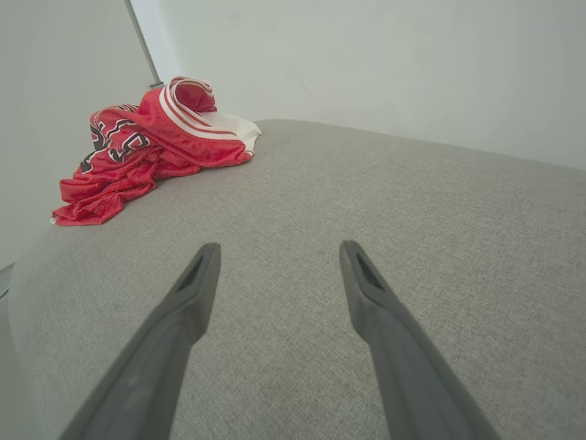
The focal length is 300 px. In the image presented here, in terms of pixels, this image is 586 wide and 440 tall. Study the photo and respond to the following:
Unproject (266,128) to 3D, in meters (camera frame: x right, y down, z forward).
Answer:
(-0.045, -0.154, 0.515)

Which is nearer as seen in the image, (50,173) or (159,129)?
(159,129)

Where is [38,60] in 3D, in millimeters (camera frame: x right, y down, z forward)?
(-662, -416, 771)

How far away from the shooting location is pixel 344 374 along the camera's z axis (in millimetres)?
160

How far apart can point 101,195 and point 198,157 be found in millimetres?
138

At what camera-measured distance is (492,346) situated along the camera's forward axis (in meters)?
0.15

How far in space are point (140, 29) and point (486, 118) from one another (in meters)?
0.97

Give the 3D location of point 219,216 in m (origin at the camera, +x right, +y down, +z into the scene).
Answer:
(-0.076, -0.003, 0.308)

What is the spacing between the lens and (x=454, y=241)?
218mm

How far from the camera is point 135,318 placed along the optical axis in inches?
9.19

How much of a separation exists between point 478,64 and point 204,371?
533 millimetres

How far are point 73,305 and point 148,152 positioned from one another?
0.20 m

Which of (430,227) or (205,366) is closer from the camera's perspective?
(205,366)

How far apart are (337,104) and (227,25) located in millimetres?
373

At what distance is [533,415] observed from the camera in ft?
0.42

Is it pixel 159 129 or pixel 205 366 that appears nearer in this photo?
pixel 205 366

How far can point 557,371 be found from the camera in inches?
5.44

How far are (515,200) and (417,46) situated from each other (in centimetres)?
36.2

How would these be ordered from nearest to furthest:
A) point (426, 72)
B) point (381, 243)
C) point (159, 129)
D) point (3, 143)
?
point (381, 243) → point (159, 129) → point (426, 72) → point (3, 143)

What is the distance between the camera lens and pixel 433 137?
544 mm

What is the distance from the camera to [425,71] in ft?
1.65

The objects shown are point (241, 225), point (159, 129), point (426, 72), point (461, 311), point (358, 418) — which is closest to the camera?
point (358, 418)

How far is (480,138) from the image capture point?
491mm
